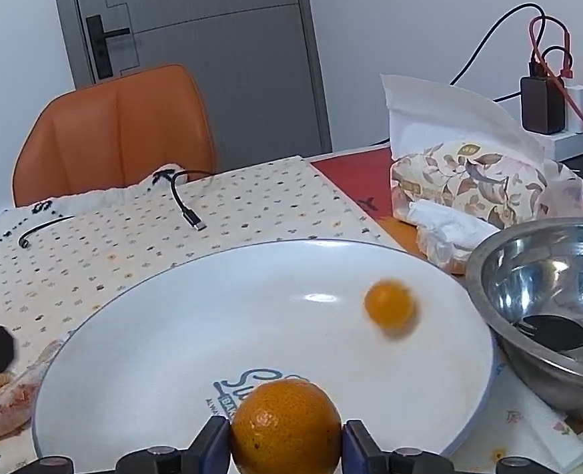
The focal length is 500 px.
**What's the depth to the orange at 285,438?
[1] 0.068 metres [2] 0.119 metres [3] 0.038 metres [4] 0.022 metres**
2

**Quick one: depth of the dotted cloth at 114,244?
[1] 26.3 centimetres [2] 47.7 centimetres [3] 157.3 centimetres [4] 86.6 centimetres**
2

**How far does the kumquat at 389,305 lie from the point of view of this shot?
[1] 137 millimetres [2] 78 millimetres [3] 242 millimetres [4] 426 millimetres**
3

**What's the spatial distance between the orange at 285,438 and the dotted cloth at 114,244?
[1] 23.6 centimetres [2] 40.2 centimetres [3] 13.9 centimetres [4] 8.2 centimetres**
2

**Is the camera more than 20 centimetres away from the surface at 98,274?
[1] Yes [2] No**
1

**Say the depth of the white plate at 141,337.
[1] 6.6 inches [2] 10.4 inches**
2

